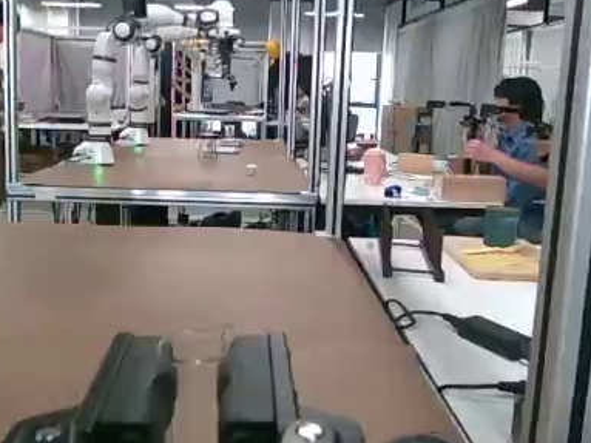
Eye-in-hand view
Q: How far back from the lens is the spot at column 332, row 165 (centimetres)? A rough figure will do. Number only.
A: 166
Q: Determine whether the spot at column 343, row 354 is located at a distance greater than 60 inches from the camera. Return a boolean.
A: False
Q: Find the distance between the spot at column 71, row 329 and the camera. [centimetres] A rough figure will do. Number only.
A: 92
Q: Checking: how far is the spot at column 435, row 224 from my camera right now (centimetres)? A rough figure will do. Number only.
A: 142
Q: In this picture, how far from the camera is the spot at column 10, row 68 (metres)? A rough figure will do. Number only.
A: 2.21
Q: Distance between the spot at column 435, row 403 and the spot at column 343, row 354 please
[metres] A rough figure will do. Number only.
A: 0.17
